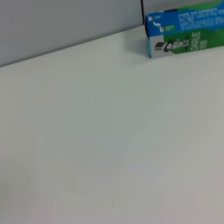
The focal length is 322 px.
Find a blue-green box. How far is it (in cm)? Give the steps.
Location: (211, 30)
Edge pixels: (211, 3), (218, 46)
Apparent span = √((218 - 211)² + (46 - 3)²) = 44 px
Real span ≈ 6.6 cm
Distance from the camera = focal length · real span / apparent span = 322 · 6.6 / 44 = 48.3 cm
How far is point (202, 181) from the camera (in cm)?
41.6
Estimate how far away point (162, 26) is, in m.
0.47
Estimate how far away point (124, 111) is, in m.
0.48
